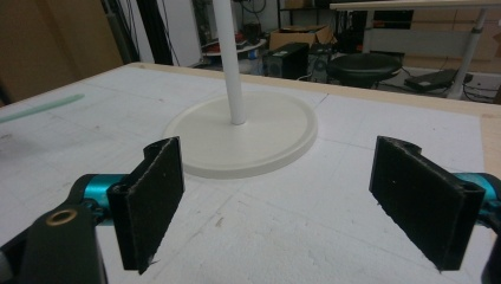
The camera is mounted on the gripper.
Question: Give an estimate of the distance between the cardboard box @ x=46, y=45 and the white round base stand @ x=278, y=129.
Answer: approximately 160cm

